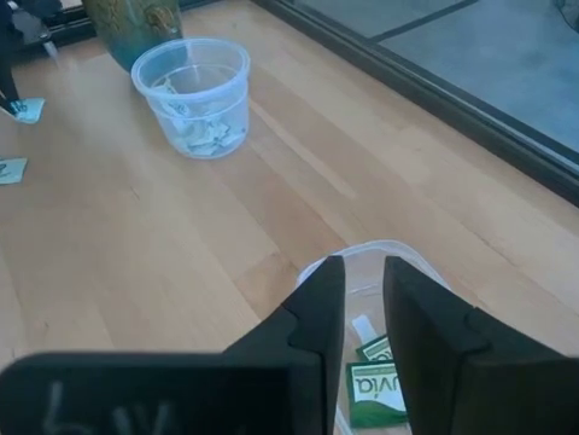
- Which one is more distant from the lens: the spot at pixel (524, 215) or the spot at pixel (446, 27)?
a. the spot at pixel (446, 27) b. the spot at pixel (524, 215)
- a
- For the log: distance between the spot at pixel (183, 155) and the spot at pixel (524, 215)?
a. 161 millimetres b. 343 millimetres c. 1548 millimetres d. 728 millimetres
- b
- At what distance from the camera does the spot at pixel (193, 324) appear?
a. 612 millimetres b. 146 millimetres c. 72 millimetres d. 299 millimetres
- d
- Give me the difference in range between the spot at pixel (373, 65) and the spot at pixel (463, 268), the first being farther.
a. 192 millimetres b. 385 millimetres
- a
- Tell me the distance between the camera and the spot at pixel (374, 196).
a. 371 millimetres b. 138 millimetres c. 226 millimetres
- a
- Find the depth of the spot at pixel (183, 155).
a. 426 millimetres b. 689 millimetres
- a
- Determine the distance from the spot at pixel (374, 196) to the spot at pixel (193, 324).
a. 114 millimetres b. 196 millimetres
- b
